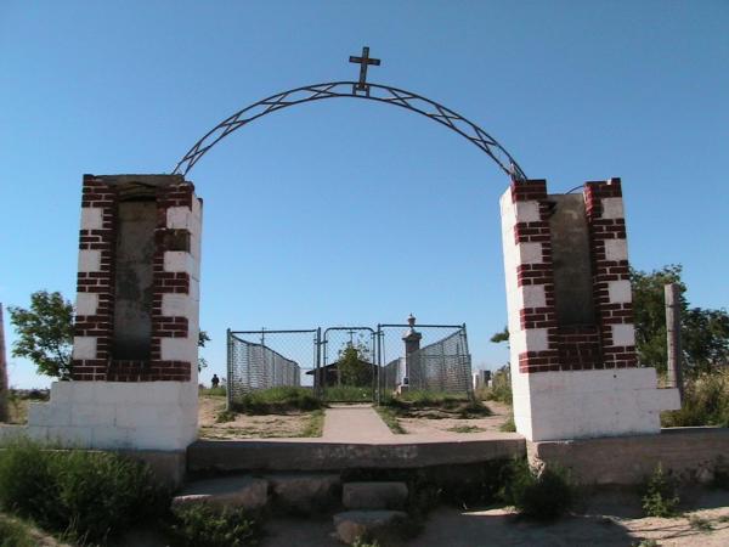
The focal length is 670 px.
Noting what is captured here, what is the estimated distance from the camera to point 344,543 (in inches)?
223

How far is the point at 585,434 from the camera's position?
6.70 meters

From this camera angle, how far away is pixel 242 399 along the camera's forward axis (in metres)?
13.1

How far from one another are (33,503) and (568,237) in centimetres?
578

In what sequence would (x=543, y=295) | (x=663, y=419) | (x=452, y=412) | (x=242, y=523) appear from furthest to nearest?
(x=452, y=412) > (x=663, y=419) > (x=543, y=295) > (x=242, y=523)

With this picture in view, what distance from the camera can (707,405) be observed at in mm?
9328

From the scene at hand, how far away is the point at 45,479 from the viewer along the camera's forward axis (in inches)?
221

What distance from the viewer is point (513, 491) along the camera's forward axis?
20.3ft

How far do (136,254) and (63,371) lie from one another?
20.3 feet

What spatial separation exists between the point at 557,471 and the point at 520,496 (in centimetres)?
43

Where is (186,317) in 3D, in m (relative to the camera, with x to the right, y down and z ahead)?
(-1.81, 0.45, 6.75)

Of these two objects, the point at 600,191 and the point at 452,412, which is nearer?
the point at 600,191

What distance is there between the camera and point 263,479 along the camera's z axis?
20.7 feet

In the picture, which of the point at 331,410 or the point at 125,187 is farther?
the point at 331,410

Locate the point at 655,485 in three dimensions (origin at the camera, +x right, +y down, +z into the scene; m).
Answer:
(2.82, 2.05, 6.44)

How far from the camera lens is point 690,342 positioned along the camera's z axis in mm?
22297

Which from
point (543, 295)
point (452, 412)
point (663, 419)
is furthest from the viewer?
point (452, 412)

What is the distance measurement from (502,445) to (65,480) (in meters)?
4.09

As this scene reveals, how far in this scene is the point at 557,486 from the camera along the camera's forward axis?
6.03 m

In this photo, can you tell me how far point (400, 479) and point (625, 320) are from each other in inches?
112

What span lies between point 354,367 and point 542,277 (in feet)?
38.1

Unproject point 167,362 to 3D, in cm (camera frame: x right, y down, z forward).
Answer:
(-197, 89, 664)

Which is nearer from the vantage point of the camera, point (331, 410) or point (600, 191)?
point (600, 191)
